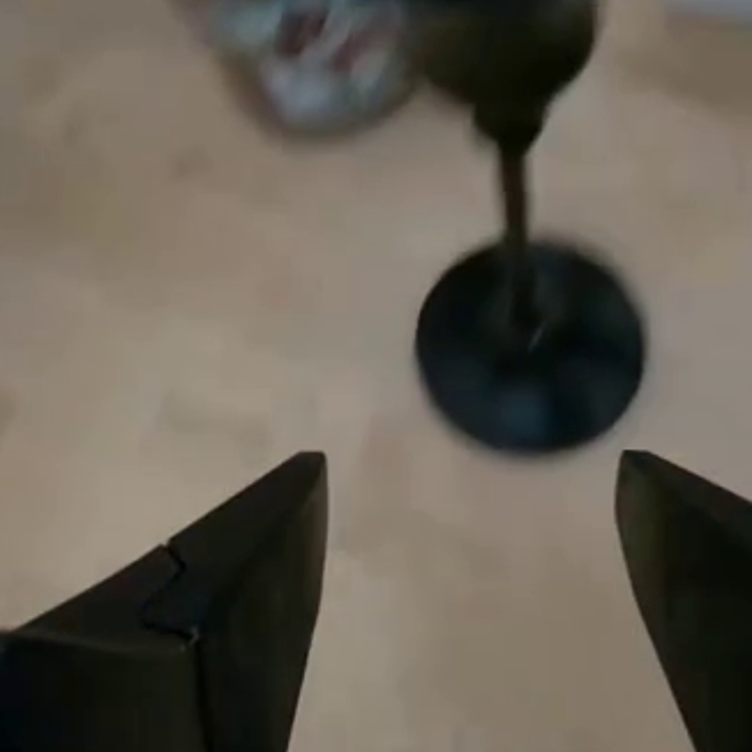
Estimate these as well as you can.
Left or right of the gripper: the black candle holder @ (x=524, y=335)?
Right.
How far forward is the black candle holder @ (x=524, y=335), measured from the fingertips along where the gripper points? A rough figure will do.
Approximately 4 in.
